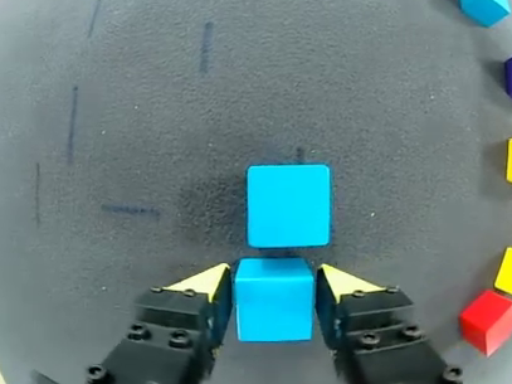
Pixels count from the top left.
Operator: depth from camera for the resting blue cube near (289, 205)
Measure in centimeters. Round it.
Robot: Maybe 10 cm.
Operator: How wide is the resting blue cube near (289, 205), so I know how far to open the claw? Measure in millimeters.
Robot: Roughly 32 mm.
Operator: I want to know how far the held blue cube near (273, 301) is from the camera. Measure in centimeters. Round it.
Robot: 9 cm.
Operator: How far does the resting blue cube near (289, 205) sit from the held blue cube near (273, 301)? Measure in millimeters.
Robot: Roughly 37 mm.
